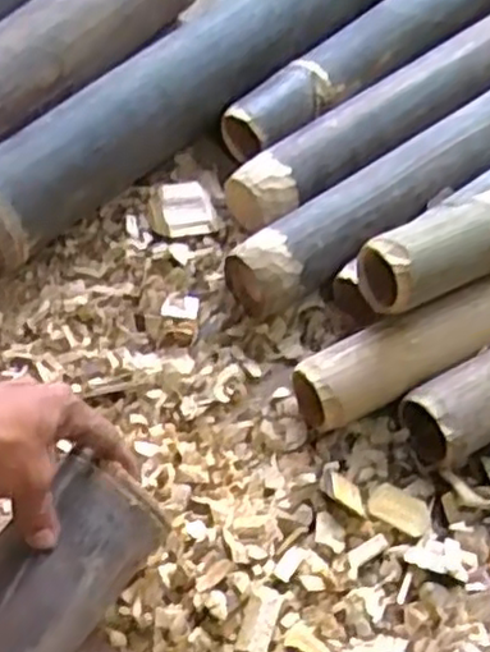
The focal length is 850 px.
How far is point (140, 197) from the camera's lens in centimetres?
69.9

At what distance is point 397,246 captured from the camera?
0.567 meters

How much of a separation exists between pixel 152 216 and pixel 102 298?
0.260ft

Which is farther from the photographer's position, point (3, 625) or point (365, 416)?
point (365, 416)

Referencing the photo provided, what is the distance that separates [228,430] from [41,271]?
0.197 meters

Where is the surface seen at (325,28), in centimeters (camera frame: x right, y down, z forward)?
(6.4, -23.5, 72.3)

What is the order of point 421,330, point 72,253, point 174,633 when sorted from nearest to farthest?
1. point 174,633
2. point 421,330
3. point 72,253

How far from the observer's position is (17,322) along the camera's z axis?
636 millimetres

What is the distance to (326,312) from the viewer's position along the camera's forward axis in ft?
2.121

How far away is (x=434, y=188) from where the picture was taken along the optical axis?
660 millimetres

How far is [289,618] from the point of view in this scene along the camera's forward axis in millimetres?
525

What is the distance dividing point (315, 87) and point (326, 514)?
0.336 m

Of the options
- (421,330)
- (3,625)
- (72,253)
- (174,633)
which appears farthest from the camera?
(72,253)

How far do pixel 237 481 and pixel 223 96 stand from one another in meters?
0.305

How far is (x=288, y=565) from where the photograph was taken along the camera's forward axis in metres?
0.541

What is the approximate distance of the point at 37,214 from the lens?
2.103ft

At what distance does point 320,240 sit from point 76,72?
0.785 feet

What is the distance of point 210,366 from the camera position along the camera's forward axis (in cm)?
62.0

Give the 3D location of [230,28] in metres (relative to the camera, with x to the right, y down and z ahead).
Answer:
(-0.011, -0.222, 0.683)

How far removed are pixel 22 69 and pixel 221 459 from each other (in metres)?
0.341

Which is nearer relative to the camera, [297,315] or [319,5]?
[297,315]

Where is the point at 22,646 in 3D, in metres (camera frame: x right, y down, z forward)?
(-0.117, 0.168, 0.428)

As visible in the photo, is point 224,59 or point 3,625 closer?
point 3,625
